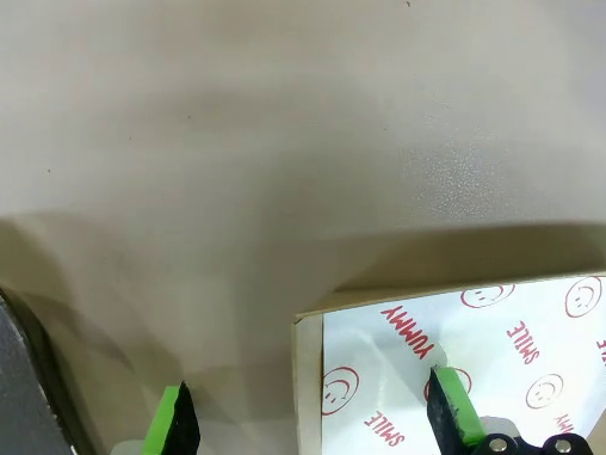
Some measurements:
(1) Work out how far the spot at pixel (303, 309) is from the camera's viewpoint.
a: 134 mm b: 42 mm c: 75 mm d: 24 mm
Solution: a
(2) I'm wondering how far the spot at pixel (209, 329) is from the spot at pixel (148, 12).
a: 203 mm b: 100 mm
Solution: b
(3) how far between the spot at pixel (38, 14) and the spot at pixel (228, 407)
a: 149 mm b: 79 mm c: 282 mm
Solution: a
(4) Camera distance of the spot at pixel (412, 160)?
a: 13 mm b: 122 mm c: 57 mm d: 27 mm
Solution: b
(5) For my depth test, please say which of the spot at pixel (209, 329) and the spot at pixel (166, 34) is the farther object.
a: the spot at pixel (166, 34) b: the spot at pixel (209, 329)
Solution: b
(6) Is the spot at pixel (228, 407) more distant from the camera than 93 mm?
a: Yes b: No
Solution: a
